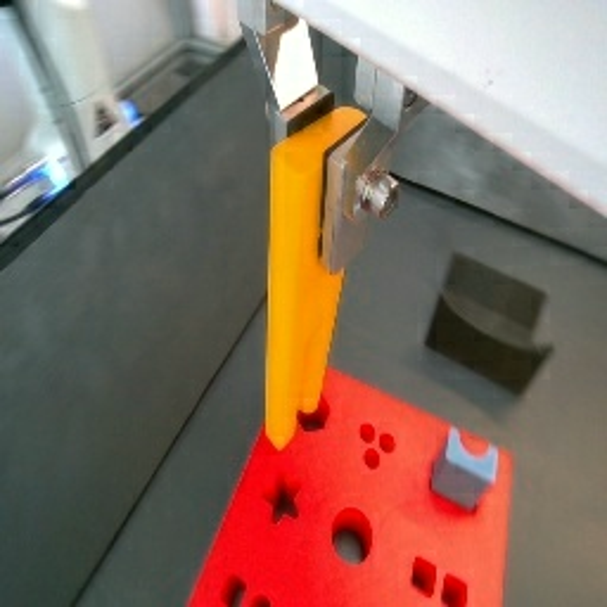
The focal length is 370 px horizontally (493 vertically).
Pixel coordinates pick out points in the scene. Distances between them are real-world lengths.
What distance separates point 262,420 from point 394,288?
233mm

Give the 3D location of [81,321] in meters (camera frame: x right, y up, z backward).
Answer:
(-0.214, -0.011, -0.367)

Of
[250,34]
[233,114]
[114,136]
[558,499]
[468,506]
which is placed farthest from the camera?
[114,136]

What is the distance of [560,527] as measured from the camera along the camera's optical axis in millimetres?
365

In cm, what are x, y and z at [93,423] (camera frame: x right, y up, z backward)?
(-20.2, -8.7, -36.7)

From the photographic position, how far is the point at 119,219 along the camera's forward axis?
1.306ft

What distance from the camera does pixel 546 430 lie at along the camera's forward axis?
1.359 ft

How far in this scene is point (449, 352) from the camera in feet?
1.505

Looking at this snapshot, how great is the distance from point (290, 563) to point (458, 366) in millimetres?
274

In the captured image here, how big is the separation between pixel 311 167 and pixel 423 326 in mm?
404

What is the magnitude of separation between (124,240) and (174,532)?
235 mm

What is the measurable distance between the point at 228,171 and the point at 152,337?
0.630 feet

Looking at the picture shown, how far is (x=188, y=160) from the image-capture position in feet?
1.498

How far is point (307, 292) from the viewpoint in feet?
0.533

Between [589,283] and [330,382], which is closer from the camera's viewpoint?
[330,382]

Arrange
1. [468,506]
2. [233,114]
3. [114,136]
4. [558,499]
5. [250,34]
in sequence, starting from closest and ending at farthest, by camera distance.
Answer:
[250,34], [468,506], [558,499], [233,114], [114,136]

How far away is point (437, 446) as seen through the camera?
1.173ft

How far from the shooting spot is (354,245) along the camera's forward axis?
0.480 feet

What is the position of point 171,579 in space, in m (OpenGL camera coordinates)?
(-0.120, -0.197, -0.354)

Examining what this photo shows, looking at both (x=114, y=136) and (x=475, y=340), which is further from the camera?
(x=114, y=136)

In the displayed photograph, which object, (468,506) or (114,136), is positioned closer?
(468,506)

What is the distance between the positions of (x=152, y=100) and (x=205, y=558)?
2.713 feet

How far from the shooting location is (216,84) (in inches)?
19.30
